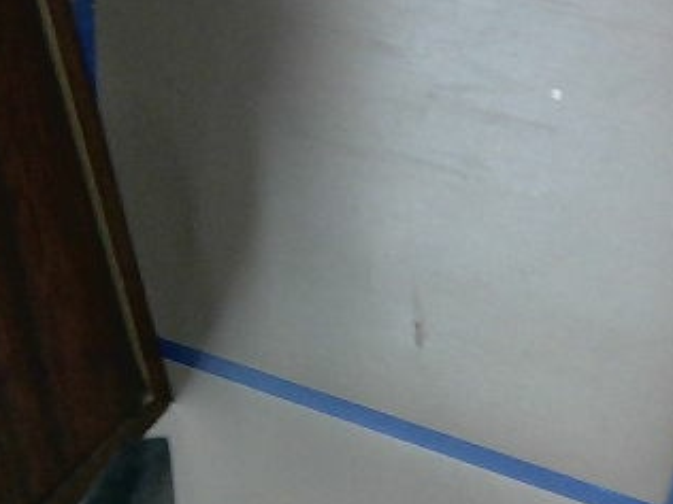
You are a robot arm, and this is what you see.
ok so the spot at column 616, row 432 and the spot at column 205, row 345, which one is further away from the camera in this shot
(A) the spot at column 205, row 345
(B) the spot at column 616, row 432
(A) the spot at column 205, row 345

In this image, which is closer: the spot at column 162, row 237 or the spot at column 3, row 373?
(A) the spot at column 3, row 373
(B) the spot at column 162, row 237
(A) the spot at column 3, row 373

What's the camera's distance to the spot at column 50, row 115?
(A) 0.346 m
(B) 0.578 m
(A) 0.346 m

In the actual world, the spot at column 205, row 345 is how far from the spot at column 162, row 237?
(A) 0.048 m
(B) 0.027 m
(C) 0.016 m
(A) 0.048 m

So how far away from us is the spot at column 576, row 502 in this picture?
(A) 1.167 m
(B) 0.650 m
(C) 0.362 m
(C) 0.362 m

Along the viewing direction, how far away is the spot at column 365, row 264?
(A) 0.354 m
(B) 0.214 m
(A) 0.354 m

